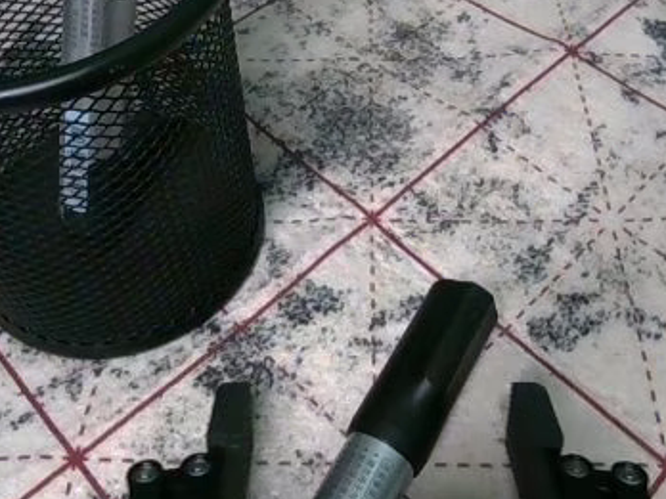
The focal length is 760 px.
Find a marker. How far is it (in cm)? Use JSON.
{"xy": [402, 412], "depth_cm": 17.3}
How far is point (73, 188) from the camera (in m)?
0.15
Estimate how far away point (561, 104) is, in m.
0.26
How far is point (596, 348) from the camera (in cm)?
20.0
